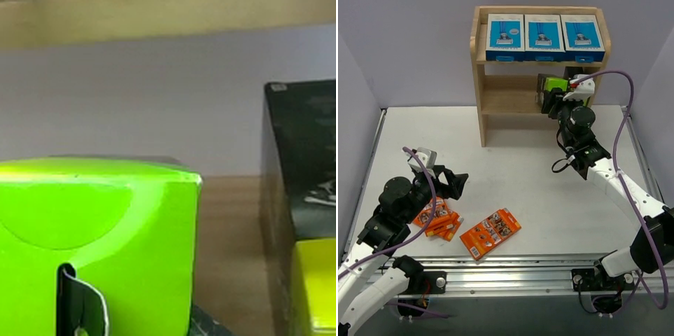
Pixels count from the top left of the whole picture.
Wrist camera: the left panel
Quick one: the spot at pixel (226, 320) or the spot at pixel (188, 316), which is farther out from the camera?

The spot at pixel (226, 320).

How far back is the spot at pixel (157, 142) relative to the spot at pixel (258, 302), as seen by the camera? Round it.

16 centimetres.

Work out how far the black-and-lime-green cardboard box at (71, 320) is from the spot at pixel (80, 268). Round it.

1 centimetre.

distance the spot at pixel (258, 302) and the spot at pixel (80, 240)
Round it.

24 centimetres.

Tell me the distance from the viewpoint to the black-and-lime-green cardboard box at (71, 320). Round it.

11 centimetres.

In three-dimensional space, how far apart are the spot at pixel (157, 142) and the spot at pixel (188, 316)? Round it.

38 centimetres.

What's the range from the camera to the spot at pixel (125, 191)? Round it.

11 centimetres.

What is the depth value of the spot at pixel (80, 240)? Round it.

11 centimetres.

